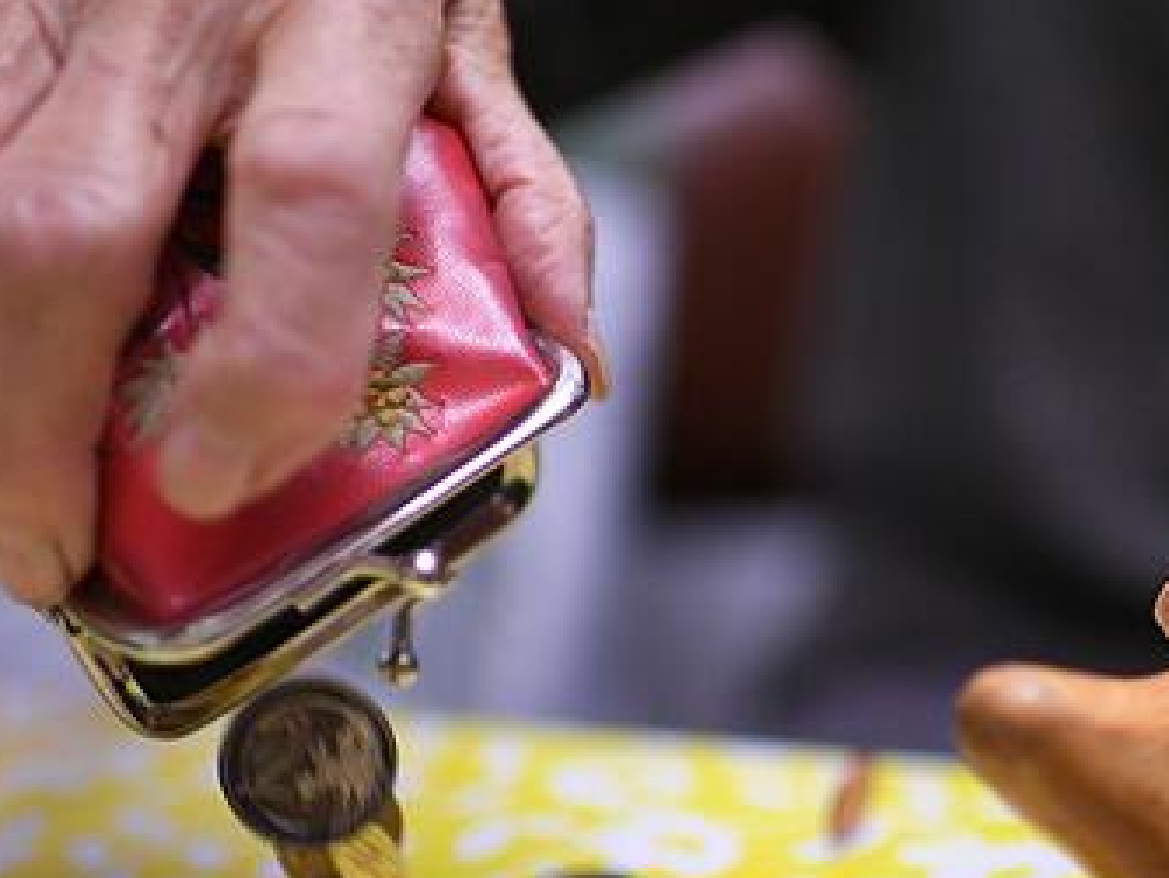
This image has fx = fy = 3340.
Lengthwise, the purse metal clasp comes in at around 81 mm.
